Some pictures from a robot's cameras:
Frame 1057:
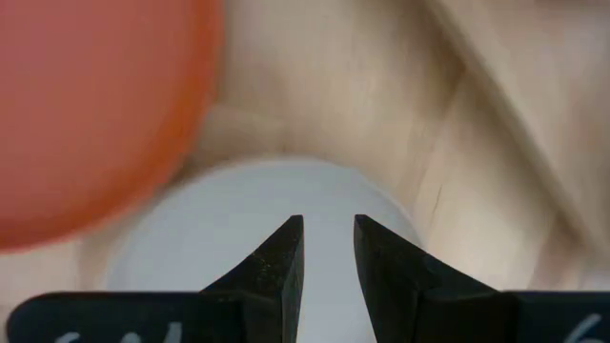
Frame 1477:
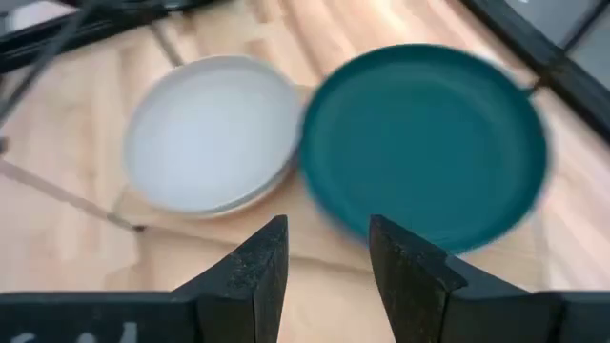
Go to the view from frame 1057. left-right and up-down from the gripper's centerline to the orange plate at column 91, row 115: 10.9 cm to the left / 3.1 cm up.
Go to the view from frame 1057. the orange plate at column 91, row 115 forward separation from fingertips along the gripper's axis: 4.6 cm.
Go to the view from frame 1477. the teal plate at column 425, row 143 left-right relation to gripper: Right.
